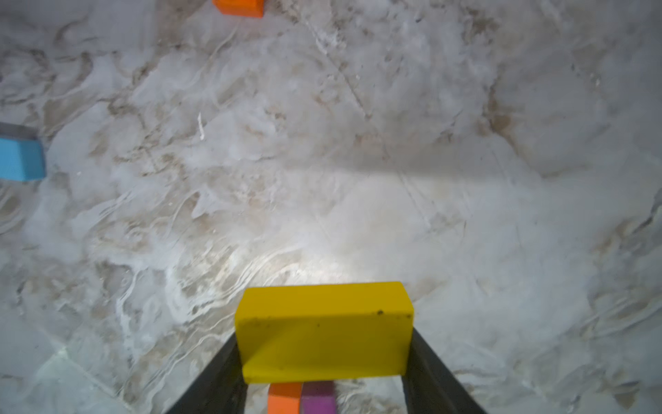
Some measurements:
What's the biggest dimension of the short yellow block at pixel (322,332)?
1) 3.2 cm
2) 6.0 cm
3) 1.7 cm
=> 2
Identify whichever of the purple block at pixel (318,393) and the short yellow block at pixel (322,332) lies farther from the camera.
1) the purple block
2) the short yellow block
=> 1
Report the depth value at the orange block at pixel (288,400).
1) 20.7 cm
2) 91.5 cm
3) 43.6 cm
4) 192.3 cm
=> 1
